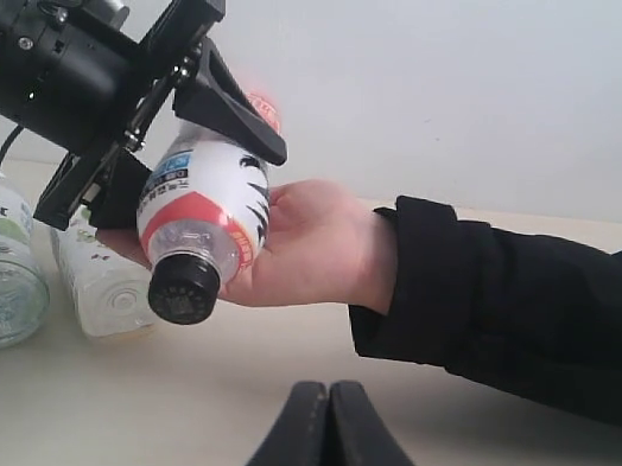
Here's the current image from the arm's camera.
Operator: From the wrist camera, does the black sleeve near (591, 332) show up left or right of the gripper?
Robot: Right, that's it.
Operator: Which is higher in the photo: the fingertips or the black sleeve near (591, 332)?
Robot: In the photo, the black sleeve near (591, 332) appears higher than the fingertips.
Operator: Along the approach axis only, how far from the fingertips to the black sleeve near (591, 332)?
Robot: Close to 17 centimetres.
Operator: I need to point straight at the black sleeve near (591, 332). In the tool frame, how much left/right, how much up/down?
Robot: Go 14 centimetres right and 7 centimetres down.
